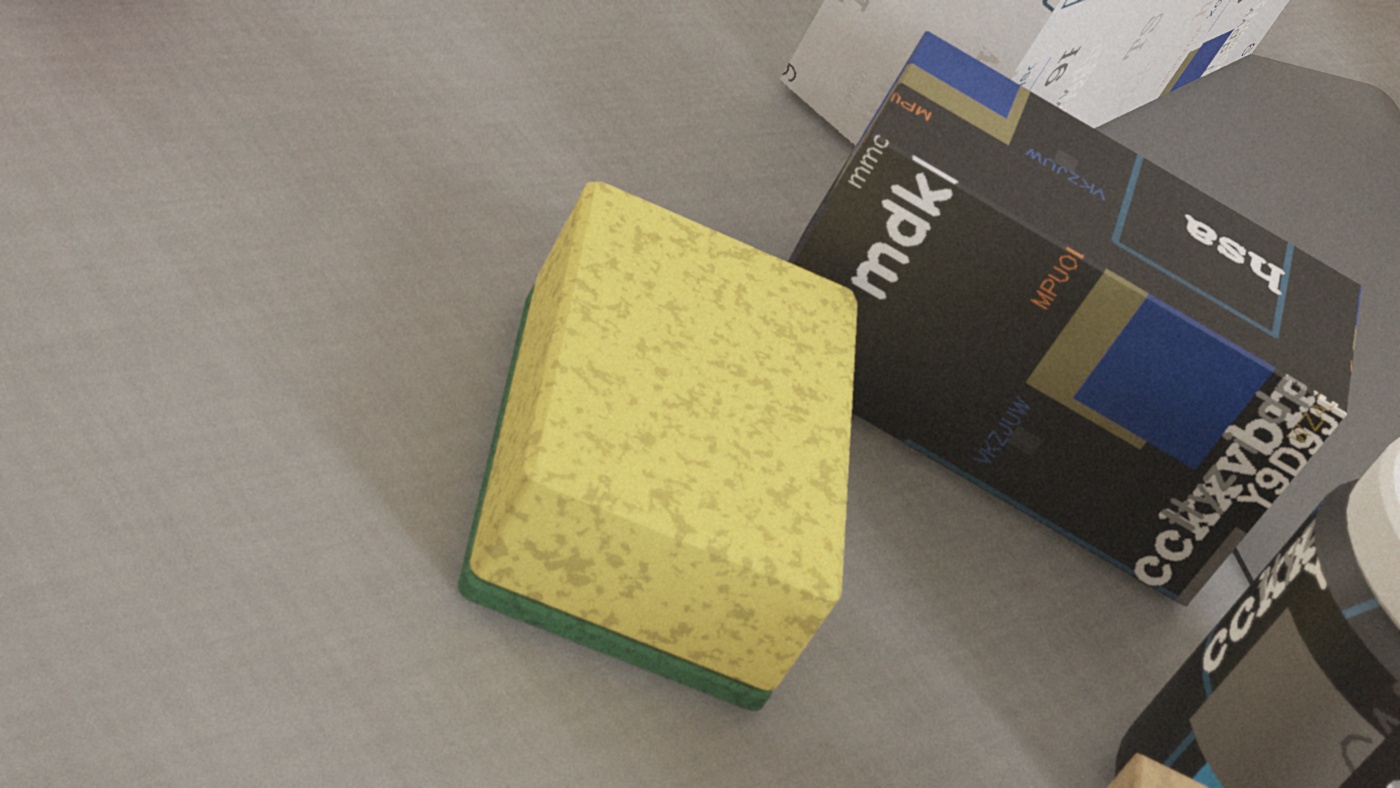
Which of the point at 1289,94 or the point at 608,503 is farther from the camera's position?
the point at 1289,94

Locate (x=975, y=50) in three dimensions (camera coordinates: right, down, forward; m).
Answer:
(0.075, -0.093, 0.659)

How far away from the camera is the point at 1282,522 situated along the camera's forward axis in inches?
25.46

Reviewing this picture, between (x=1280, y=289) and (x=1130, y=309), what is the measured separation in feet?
0.162

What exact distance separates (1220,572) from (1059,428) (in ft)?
0.233

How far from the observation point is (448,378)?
1.782ft

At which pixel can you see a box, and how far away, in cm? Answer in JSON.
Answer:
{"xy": [1077, 322], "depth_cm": 56.6}

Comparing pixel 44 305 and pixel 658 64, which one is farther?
pixel 658 64

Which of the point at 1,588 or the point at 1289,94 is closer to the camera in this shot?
the point at 1,588

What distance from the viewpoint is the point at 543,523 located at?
1.573 feet

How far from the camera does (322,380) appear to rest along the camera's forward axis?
524 mm

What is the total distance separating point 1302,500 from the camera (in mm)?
659

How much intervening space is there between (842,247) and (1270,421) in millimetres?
107

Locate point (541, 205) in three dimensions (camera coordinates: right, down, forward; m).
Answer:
(-0.039, -0.047, 0.607)

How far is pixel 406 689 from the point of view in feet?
1.544

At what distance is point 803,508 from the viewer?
0.500m

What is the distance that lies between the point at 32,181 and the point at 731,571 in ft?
0.584

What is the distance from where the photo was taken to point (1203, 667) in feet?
1.690
